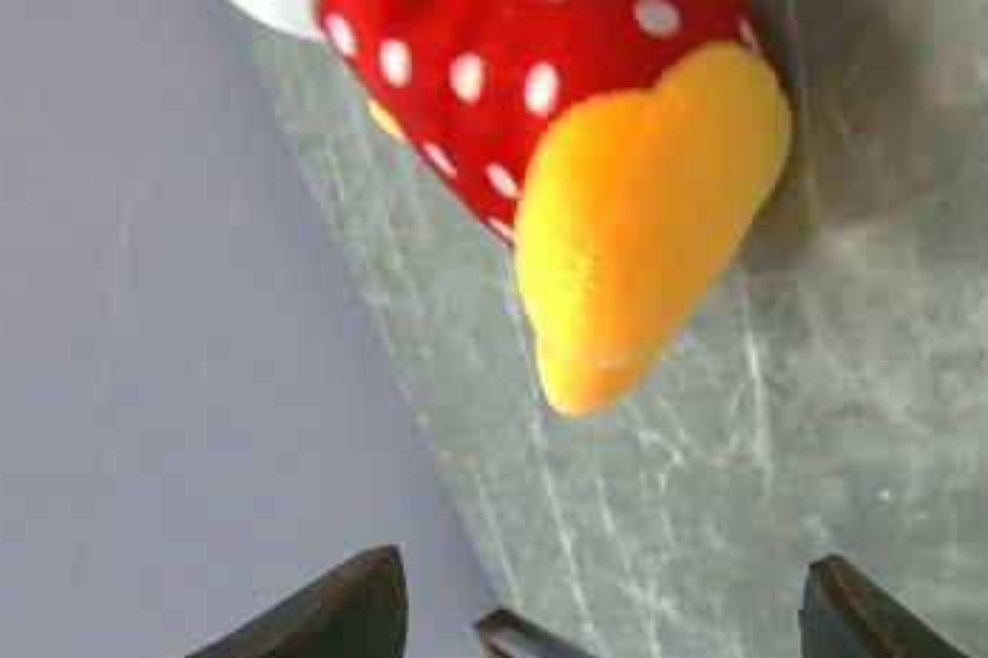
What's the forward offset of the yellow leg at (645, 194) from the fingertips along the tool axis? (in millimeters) 67
